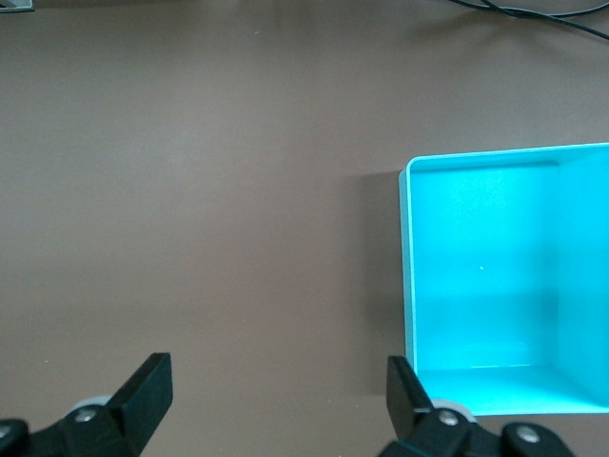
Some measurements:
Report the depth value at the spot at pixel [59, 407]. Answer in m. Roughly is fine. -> 0.59
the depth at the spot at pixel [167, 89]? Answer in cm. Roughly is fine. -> 53
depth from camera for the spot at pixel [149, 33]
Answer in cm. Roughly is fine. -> 52
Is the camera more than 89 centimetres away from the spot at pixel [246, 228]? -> Nope.
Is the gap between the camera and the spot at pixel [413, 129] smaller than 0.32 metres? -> Nope.
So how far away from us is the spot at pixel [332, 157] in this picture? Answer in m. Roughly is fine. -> 0.52
